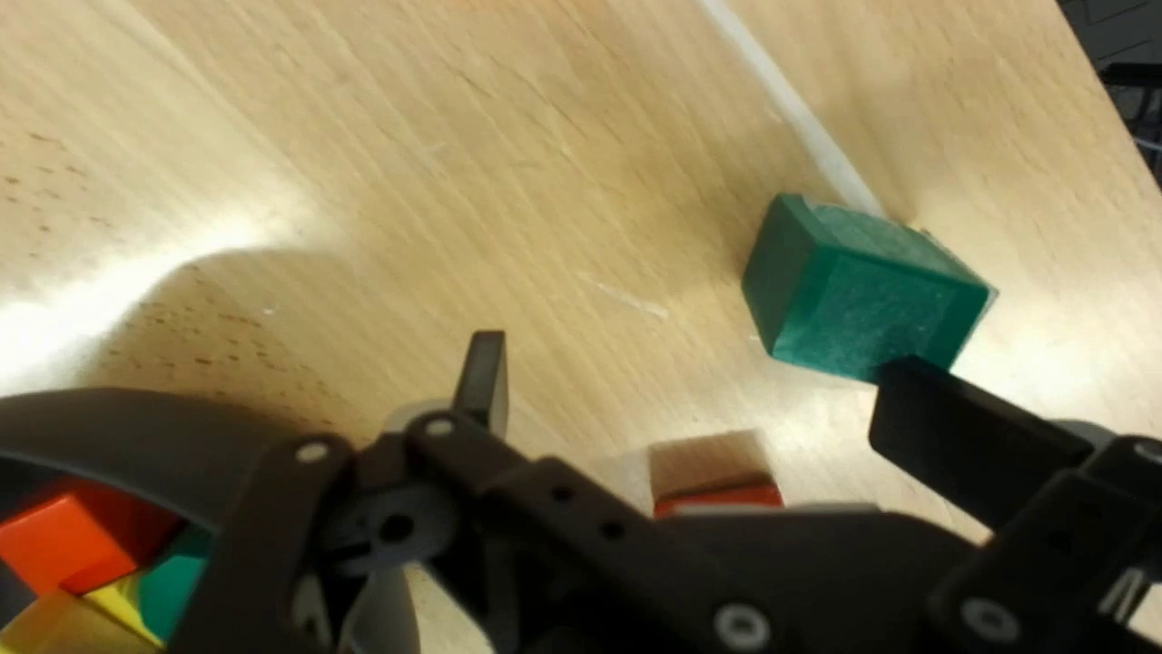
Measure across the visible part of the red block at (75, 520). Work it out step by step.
True size ≈ 3.0 cm
Edge pixels: (50, 487), (118, 576)
Size in the image = √((118 - 50)² + (576 - 487)²) = 112 px
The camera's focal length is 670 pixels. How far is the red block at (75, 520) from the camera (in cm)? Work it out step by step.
Depth = focal length × true size / size in the image = 670 × 3.0 / 112 = 17.9 cm
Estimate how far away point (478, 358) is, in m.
0.14
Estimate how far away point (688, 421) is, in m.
0.19
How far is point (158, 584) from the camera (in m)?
0.18
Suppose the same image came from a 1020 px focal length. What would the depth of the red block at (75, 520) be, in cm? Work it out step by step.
Depth = focal length × true size / size in the image = 1020 × 3.0 / 112 = 27.3 cm
